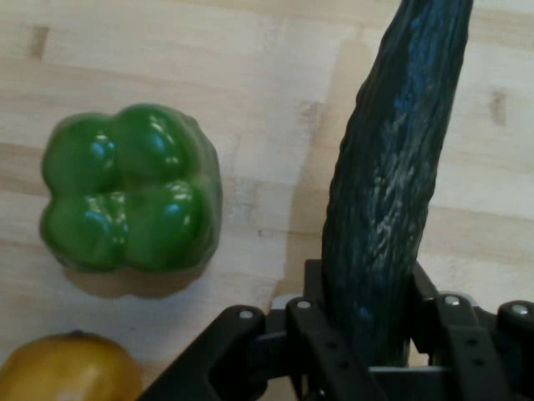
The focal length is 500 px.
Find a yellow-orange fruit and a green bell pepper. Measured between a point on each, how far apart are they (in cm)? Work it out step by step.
Yellow-orange fruit: pixel (67, 368), depth ≈ 18.3 cm
Green bell pepper: pixel (128, 201), depth ≈ 17.4 cm
Gap in the image plane ≈ 6.4 cm
Depth gap = 18.3 − 17.4 = 0.9 cm
Distance = √(gap in the image plane² + depth gap²) = √(6.4² + 0.9²) = 6.5 cm
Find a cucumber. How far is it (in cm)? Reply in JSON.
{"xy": [392, 167], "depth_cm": 14.8}
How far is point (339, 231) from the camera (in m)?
0.155
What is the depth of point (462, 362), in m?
0.102
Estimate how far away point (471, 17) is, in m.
0.283
